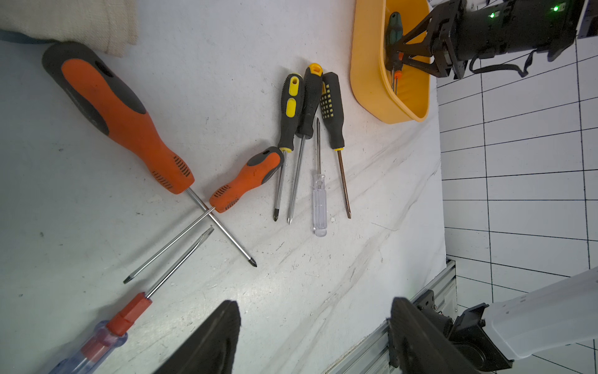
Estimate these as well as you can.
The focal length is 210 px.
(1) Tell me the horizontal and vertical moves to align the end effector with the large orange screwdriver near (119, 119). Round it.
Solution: The horizontal and vertical correction to target the large orange screwdriver near (119, 119) is 12 centimetres to the left and 6 centimetres up.
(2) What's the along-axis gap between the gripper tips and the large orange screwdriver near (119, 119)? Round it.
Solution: Along the gripper's pointing direction, the large orange screwdriver near (119, 119) lies ahead of the fingertips by 7 centimetres.
